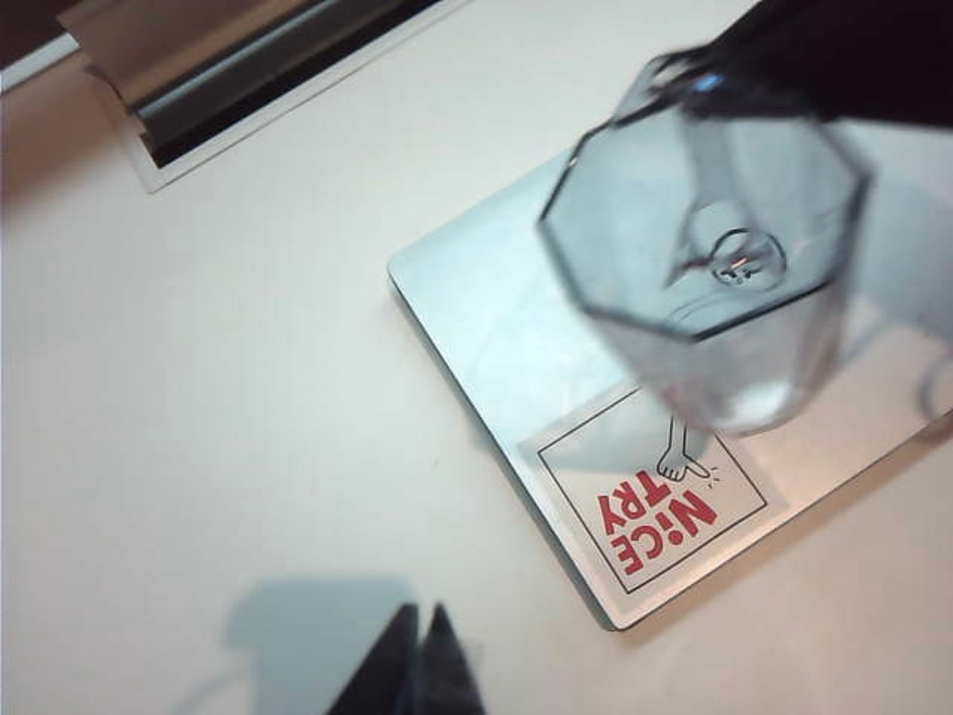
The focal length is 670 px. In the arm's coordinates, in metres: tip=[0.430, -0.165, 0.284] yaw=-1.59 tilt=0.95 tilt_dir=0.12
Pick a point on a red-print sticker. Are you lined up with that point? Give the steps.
Red-print sticker: pixel (657, 487)
Going straight down, the gripper lands at: (559, 662)
Error right in the picture ~ 0.050 m
Error up in the picture ~ 0.075 m
Picture right, in the arm's axes = (cos(yaw), sin(yaw)) = (cos(-1.59), sin(-1.59)) = (-0.019, -1.000)
Picture up, in the arm's axes = (-sin(yaw), cos(yaw)) = (1.000, -0.019)
Move = error right * picture right + error up * picture up = 0.050 * (-0.019, -1.000) + 0.075 * (1.000, -0.019) = (0.074, -0.051) m
Target = tip + move = (0.430, -0.165) + (0.074, -0.051) = (0.504, -0.216) m
Distance to move = sqrt(0.074**2 + (-0.051)**2) = 0.090 m
Lined up (within 0.02 m)? 0.090 >= 0.02, so no
